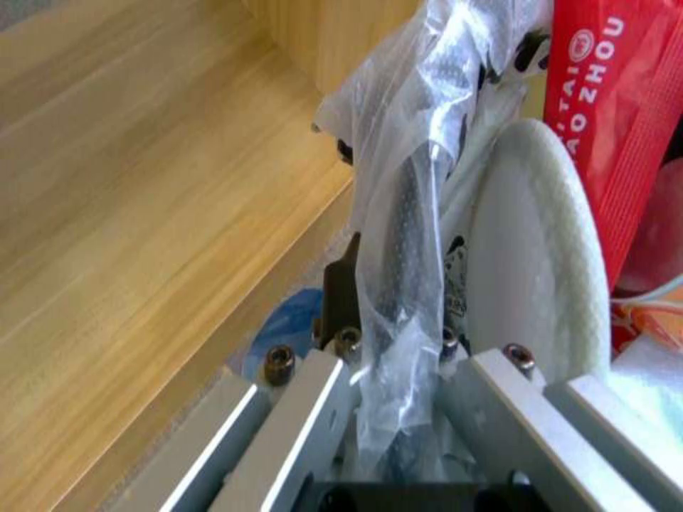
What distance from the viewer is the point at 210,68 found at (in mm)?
423

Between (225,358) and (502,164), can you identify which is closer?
(502,164)

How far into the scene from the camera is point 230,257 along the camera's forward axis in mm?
355

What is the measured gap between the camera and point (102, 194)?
1.161 feet

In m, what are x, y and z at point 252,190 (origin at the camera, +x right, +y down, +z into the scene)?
(-0.095, -0.056, 0.380)

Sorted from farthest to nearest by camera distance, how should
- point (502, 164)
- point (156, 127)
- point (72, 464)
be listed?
point (156, 127), point (72, 464), point (502, 164)

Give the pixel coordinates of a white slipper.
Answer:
(534, 249)

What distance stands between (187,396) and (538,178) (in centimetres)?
32.3

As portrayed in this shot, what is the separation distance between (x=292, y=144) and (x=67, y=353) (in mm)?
265

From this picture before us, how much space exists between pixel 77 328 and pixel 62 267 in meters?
0.05

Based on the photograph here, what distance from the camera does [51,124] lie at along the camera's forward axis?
36.9 cm

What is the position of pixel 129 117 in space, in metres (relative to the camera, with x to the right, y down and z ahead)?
(-0.236, -0.119, 0.387)

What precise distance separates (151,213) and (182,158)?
0.191 ft

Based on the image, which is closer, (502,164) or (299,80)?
(502,164)

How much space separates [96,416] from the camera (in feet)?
0.96

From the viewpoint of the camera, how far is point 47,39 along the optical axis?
39.6cm

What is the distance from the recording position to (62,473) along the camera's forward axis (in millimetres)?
275

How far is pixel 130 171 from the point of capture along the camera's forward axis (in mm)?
366
